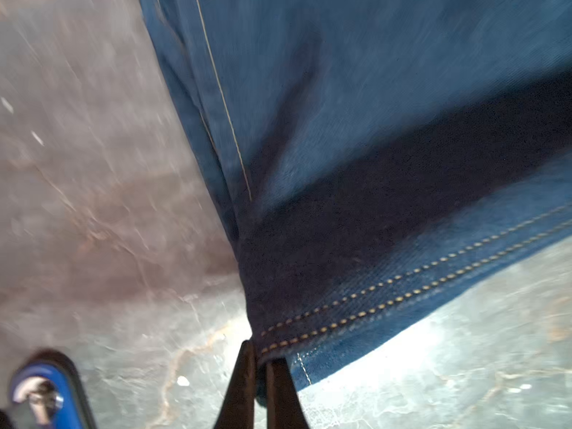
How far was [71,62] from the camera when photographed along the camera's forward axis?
15.1 centimetres

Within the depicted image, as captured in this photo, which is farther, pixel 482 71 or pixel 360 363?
pixel 360 363

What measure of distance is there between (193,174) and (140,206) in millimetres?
42

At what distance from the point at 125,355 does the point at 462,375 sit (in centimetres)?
22.9

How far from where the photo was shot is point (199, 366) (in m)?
0.161

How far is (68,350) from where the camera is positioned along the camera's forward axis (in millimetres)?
150

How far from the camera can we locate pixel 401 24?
145 millimetres

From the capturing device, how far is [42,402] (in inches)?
5.47

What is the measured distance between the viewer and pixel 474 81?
0.471ft

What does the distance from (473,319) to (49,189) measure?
30.1 centimetres

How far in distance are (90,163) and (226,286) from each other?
0.397 feet

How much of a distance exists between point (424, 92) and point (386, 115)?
2.4cm

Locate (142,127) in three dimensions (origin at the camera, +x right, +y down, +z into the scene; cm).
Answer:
(-9.8, -5.6, 15.7)

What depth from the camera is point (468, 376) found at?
0.182 meters

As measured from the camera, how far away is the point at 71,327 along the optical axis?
0.151 m

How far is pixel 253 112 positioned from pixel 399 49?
3.41 inches

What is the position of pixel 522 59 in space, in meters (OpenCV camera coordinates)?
(0.125, -0.078, 0.145)

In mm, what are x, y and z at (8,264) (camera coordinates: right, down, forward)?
(-188, 32, 146)

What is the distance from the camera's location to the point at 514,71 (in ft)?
0.475

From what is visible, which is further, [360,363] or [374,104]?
[360,363]
